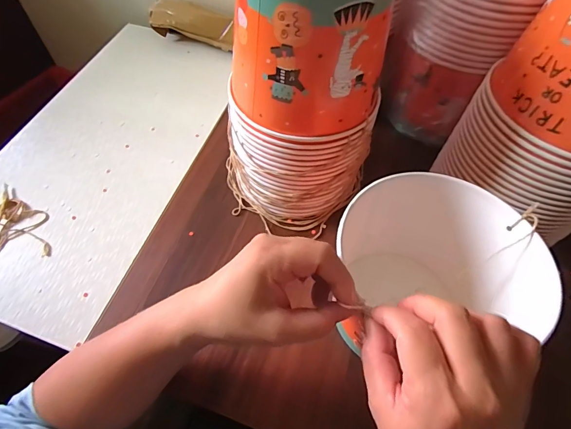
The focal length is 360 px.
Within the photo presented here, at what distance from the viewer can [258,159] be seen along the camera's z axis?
39.6 cm

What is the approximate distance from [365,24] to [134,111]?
0.417 m

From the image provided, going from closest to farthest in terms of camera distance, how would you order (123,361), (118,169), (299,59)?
(123,361) < (299,59) < (118,169)

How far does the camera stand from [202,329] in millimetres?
246

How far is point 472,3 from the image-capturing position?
1.209 ft

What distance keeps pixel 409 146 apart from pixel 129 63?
1.666 feet

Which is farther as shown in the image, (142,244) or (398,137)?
(398,137)

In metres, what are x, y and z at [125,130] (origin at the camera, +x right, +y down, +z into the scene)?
(-0.250, -0.131, 0.534)

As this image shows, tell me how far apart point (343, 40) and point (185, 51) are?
483 mm

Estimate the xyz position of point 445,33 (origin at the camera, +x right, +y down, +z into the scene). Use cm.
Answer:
(17.2, -19.7, 40.3)

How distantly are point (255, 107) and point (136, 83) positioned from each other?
365mm

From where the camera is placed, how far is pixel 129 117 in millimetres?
551

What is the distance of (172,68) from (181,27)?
0.262 ft

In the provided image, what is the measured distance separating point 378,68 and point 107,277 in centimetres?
36.7

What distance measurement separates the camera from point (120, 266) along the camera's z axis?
0.409 metres

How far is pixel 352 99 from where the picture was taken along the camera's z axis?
35.3 cm

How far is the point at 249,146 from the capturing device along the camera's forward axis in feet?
1.299

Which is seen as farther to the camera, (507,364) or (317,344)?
(317,344)

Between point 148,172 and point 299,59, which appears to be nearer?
point 299,59

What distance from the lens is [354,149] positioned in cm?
38.9

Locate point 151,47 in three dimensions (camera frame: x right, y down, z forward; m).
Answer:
(-0.257, -0.318, 0.659)

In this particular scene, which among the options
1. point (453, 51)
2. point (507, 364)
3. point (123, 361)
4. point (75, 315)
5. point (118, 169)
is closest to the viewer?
point (507, 364)

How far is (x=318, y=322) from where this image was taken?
0.781ft
